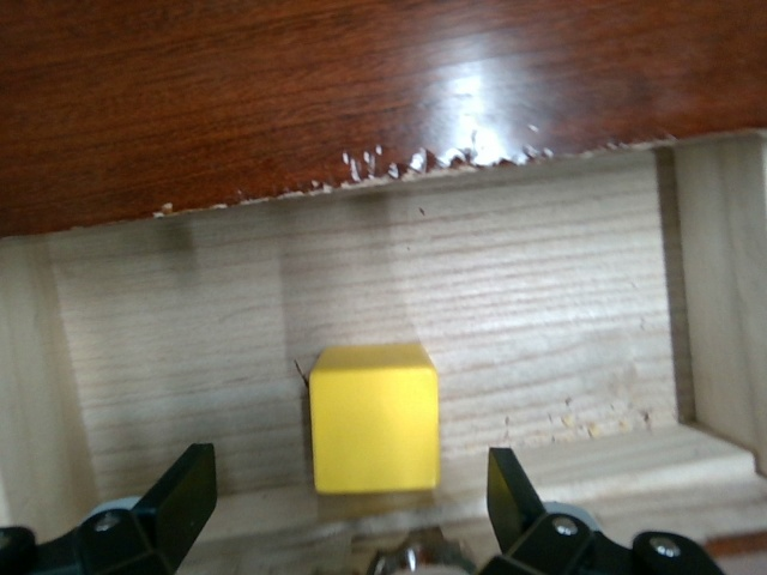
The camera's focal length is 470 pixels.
Suppose you drive the end effector forward by 3.3cm. Would you still come up short of the yellow block? True or false? false
gripper axis vs the yellow block: inside 3cm? True or false? true
